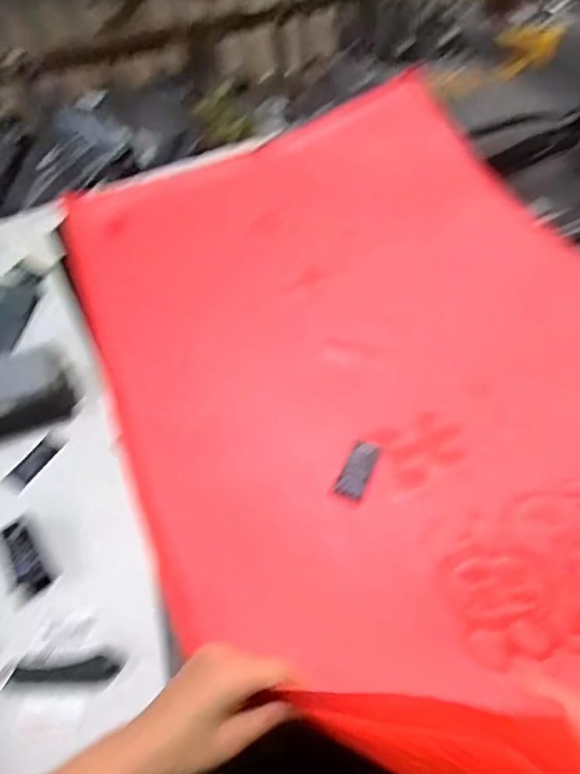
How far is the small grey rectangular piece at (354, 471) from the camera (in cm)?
59.6
